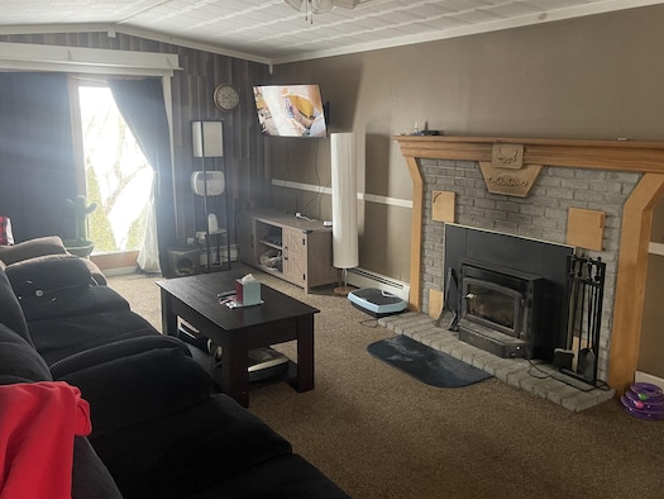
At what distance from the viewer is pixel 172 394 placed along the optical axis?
2.38m

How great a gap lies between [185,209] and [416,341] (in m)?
3.18

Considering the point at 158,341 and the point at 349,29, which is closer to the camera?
the point at 158,341

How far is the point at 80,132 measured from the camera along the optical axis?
572 cm

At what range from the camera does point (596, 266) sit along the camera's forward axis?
140 inches

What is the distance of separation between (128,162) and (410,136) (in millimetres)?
3121

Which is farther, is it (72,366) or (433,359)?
(433,359)

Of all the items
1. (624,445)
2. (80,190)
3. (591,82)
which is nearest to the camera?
(624,445)

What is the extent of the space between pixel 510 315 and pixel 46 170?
4.25m

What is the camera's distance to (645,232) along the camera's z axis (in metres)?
3.34

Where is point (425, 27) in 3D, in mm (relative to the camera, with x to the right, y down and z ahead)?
(697, -1654, 4459)

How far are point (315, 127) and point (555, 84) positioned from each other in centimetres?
247

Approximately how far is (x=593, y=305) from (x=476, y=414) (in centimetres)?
101

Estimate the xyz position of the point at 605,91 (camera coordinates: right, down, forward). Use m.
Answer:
(1.61, -0.93, 3.53)

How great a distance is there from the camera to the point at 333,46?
5595 millimetres

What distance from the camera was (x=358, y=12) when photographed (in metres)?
4.18

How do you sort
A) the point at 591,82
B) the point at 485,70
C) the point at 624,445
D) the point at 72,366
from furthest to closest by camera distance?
the point at 485,70, the point at 591,82, the point at 624,445, the point at 72,366

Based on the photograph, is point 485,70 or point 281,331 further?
point 485,70

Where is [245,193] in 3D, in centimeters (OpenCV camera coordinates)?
(-97, -64, 682)

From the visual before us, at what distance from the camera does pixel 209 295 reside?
3.85 m

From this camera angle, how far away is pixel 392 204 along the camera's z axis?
526 centimetres

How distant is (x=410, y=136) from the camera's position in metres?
4.67

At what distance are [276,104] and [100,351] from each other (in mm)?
3910
